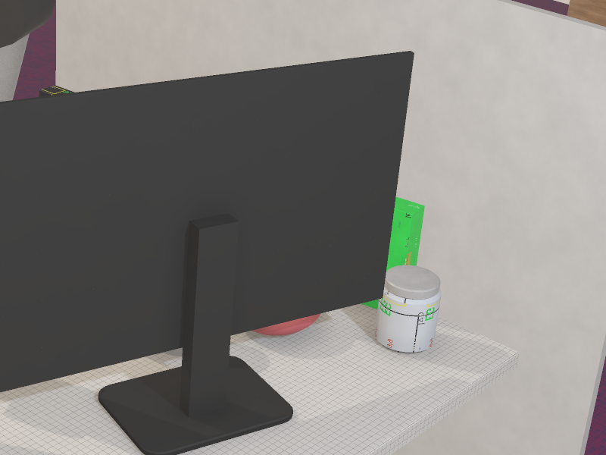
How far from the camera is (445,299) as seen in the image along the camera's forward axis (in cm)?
234.4

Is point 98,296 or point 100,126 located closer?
point 100,126

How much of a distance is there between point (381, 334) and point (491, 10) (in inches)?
23.20

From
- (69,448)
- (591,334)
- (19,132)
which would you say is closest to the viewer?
(19,132)

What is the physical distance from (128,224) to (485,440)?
42.56 inches

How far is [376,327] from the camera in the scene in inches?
74.72

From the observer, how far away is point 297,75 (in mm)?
1575

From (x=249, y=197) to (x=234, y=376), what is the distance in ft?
0.945

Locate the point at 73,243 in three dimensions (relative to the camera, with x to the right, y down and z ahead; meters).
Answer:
(-0.264, 0.019, 1.497)

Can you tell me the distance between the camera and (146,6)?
8.624 feet

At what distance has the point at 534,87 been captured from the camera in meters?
2.101

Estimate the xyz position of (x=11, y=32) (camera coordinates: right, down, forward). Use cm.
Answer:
(-33.5, -22.4, 149.2)

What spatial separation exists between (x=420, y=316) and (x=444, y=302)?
505 mm

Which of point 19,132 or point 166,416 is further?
point 166,416

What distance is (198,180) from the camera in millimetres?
1557

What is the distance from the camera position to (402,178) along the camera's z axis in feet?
7.643

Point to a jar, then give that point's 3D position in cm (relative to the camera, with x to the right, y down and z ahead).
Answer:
(408, 309), at (15.0, 11.7, 184.5)

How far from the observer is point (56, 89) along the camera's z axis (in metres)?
2.267
